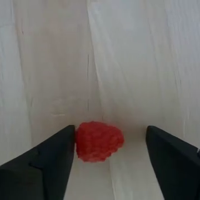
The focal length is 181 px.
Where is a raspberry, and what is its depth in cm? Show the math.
Location: (99, 141)
Edge pixels: (75, 141), (124, 141)
Apparent size = 124 − 75 = 49 px
Physical size ≈ 2.7 cm
Depth = focal length × physical size / apparent size = 181 × 2.7 / 49 = 10.0 cm
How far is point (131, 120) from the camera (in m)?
0.111
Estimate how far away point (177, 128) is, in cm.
10.9
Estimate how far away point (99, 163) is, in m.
0.112
